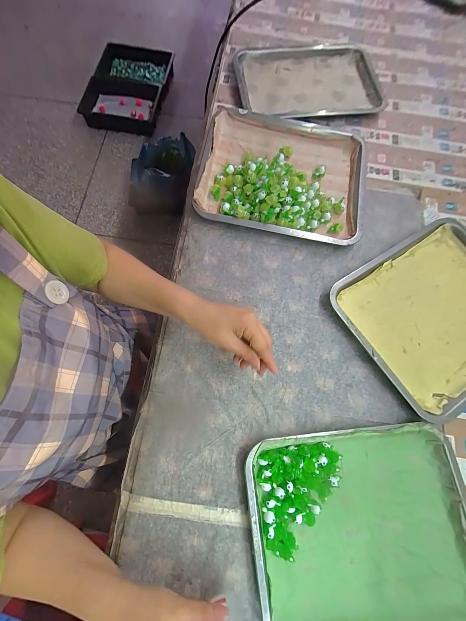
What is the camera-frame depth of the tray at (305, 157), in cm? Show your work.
Edge pixels: (206, 160), (362, 194)
Real size across the view: about 30.9 cm
Size in pixels = sqrt((362 - 206)^2 + (194 - 160)^2) = 160 px
Focal length: about 230 px
Depth = focal length * real size / size in pixels = 230 * 30.9 / 160 = 44.4 cm
